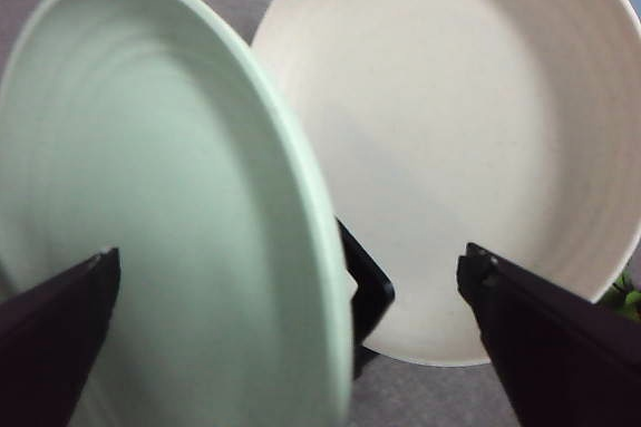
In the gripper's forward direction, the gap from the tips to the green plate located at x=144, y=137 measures 61 millimeters.
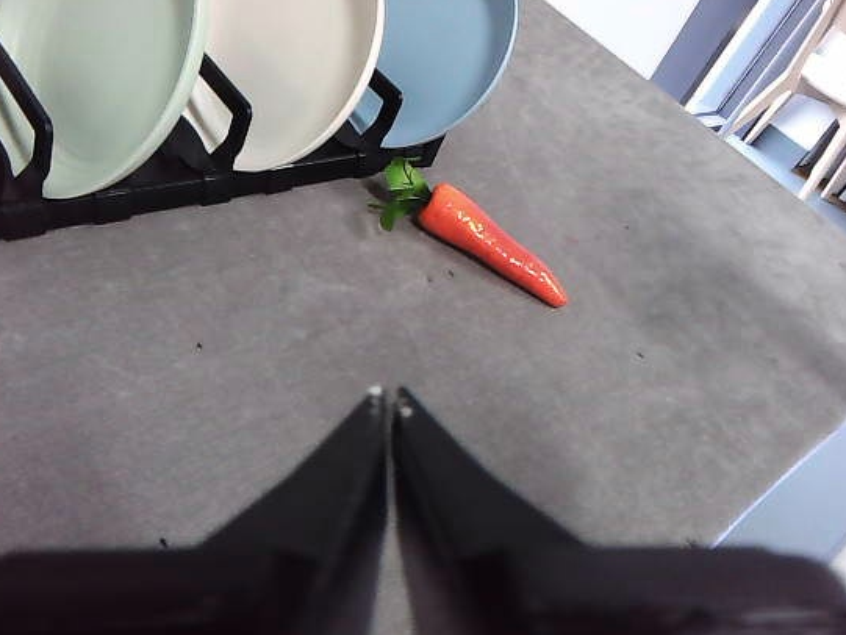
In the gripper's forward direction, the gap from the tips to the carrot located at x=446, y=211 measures 434 millimeters.
